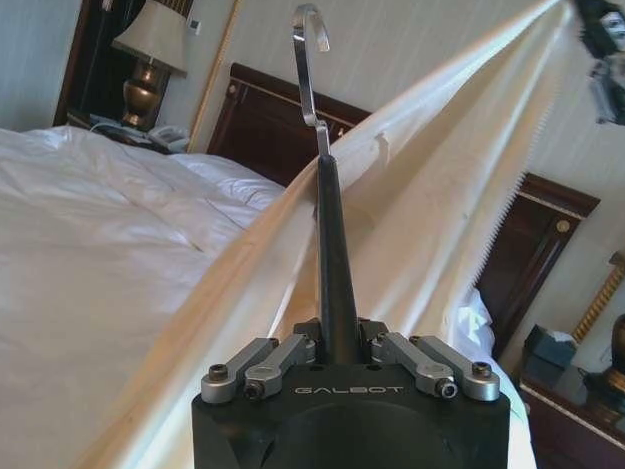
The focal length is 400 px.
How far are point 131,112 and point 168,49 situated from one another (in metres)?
0.459

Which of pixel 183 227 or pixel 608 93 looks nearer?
pixel 608 93

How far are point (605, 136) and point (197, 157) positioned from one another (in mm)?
1803

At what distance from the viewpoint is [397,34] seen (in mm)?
1913

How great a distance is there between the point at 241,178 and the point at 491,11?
134.8cm

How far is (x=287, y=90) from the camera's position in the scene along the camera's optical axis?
2143 mm

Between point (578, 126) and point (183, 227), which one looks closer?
point (183, 227)

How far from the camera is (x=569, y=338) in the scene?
1373 millimetres

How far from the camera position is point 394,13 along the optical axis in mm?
1917

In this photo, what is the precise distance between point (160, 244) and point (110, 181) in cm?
47.2

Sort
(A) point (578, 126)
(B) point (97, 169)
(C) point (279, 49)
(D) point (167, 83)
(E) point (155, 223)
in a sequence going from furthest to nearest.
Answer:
(D) point (167, 83)
(C) point (279, 49)
(A) point (578, 126)
(B) point (97, 169)
(E) point (155, 223)

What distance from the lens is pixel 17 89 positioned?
3050 millimetres

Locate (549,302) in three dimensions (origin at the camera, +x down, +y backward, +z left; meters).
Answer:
(0.281, -1.606, -0.980)

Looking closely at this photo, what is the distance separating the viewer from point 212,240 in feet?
3.505

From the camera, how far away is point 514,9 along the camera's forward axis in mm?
1683

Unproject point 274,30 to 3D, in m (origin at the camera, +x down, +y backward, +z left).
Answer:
(-1.166, -2.256, 0.217)

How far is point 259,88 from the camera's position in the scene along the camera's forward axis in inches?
88.05

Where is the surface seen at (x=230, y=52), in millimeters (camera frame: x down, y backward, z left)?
(-1111, -2411, 500)

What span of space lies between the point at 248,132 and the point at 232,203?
1.037 meters

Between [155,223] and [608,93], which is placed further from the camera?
[155,223]

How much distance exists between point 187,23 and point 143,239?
2.195 m

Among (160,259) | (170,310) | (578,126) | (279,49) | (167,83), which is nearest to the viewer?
(170,310)

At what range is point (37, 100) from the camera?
125.27 inches
